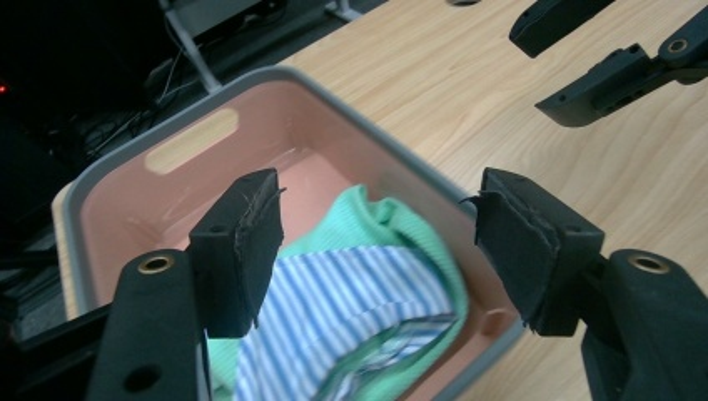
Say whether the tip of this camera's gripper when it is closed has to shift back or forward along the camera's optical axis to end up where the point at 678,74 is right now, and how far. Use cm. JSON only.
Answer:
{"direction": "forward", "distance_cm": 2.1}

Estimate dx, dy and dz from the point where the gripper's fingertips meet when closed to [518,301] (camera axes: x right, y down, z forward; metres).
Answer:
(0.029, 0.022, -0.026)

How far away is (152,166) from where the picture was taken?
0.955 feet

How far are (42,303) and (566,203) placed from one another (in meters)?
1.520

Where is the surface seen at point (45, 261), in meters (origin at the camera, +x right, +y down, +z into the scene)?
(-1.003, 0.197, 1.168)

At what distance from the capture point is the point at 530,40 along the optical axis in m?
0.181

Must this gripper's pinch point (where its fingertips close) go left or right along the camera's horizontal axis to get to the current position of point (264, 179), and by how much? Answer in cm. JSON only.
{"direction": "left", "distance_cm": 3.4}

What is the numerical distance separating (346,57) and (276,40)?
5.217 ft

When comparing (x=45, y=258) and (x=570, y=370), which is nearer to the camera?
(x=570, y=370)

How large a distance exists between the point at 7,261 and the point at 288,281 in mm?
1345

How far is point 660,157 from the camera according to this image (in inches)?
10.82

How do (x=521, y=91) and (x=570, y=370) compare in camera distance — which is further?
(x=521, y=91)

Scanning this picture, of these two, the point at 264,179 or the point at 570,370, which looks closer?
the point at 264,179

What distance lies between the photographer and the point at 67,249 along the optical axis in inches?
8.63

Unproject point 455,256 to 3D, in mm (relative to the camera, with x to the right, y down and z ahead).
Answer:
(60, 33, 217)

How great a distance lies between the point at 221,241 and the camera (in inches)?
2.88

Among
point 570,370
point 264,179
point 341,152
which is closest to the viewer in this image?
point 264,179

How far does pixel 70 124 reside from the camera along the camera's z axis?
5.429 ft

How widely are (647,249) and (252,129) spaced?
31.2cm

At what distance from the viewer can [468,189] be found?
0.965 ft

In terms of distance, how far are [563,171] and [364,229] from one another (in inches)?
6.64

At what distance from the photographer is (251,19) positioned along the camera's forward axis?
2050 mm

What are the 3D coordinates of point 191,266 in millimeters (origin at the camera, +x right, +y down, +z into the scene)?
(-33, 13, 73)

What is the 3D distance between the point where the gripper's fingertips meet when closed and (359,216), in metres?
0.140

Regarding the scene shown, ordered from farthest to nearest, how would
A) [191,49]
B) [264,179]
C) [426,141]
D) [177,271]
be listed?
[191,49]
[426,141]
[264,179]
[177,271]

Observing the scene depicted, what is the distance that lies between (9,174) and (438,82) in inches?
55.65

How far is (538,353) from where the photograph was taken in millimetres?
216
